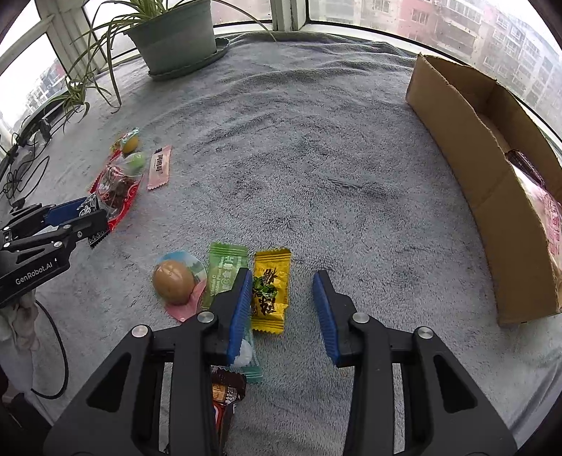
Does the surface at (294, 140) or the surface at (246, 336) sit farther from the camera? Return JSON.
=> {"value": "surface at (294, 140)"}
How far is it from the surface at (294, 140) over to the surface at (265, 188) in millimetres? Return JSON.
=> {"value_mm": 51}
Determine the distance from the surface at (141, 268) to the surface at (151, 143). In millimetres, please. Return JSON.
=> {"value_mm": 134}
depth of the surface at (178, 289)
In millimetres, please. Return JSON.
=> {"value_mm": 116}
Give me the depth of the surface at (141, 268). In millimetres, please. Return JSON.
=> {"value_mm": 135}
The surface at (151, 143) is further than the surface at (265, 188) by how much in millimetres? Return JSON.
=> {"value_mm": 37}
what is distance of the surface at (374, 297) to the camera
In millimetres, please. Return JSON.
=> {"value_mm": 117}
Quick check: how far is the surface at (374, 297) from the surface at (178, 289) in millimetres? Return JSON.
=> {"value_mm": 115}
